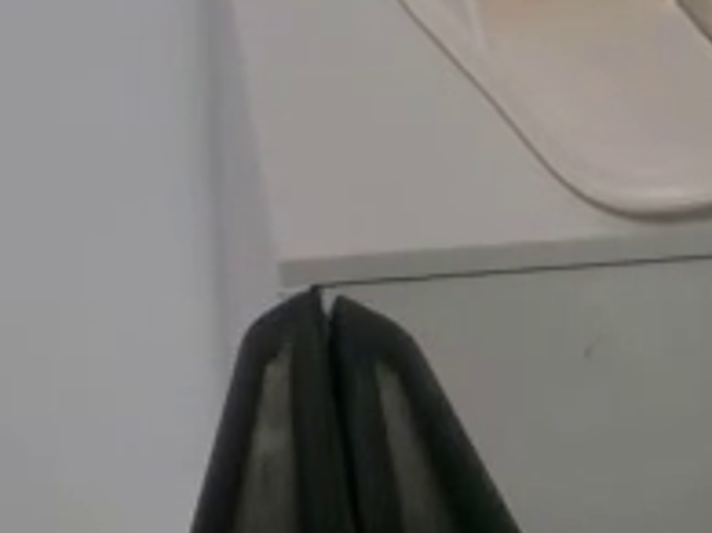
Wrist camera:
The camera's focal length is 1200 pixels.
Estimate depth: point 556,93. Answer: Approx. 38.7 cm
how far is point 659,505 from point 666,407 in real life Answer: Approx. 5.4 cm
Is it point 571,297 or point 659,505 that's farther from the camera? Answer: Point 659,505
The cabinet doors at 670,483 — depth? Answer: Approx. 43.5 cm
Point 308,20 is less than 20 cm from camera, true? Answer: No
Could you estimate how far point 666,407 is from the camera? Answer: Approx. 40.7 cm
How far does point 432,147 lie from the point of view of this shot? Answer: Approx. 38.2 cm
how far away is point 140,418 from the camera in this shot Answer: Approx. 78.0 cm
